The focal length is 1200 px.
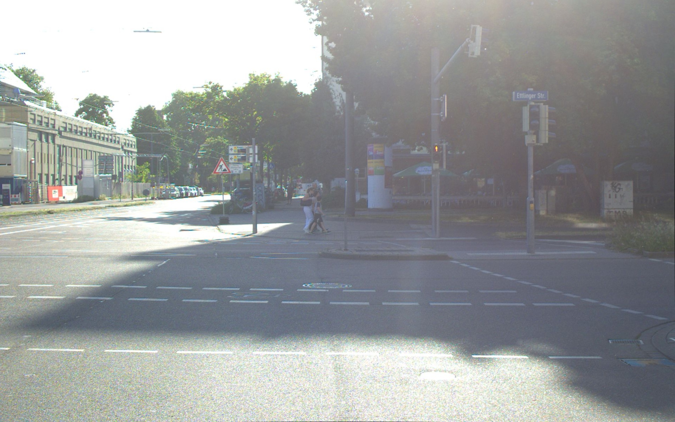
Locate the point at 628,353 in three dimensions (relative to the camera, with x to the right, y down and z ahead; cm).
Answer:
(291, 145, 1193)

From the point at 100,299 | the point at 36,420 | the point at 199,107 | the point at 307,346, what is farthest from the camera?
the point at 199,107

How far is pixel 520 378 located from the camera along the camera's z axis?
33.6 feet

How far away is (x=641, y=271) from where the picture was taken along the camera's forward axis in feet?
70.9

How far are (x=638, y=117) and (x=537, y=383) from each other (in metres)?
37.0

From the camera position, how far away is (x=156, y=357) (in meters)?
11.2

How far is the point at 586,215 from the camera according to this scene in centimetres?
4812

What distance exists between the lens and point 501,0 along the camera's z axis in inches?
1904

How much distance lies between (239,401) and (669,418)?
3.10 m

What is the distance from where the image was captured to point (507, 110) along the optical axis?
143 ft

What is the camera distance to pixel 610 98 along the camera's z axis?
43.1 metres

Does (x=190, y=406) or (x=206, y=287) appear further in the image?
(x=206, y=287)

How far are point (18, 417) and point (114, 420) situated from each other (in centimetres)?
69

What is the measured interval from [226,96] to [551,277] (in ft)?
192

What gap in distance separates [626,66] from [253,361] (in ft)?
106

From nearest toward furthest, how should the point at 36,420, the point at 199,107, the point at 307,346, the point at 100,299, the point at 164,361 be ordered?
the point at 36,420
the point at 164,361
the point at 307,346
the point at 100,299
the point at 199,107

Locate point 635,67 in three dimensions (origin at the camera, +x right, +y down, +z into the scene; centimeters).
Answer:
(1209, -556, 4849)

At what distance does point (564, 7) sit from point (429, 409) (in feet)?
123

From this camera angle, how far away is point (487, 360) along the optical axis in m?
11.2

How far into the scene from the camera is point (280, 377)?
1003 cm

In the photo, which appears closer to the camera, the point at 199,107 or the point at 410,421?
the point at 410,421

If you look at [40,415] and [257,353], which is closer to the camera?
[40,415]

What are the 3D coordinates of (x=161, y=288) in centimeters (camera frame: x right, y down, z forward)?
(-265, 123, 1837)
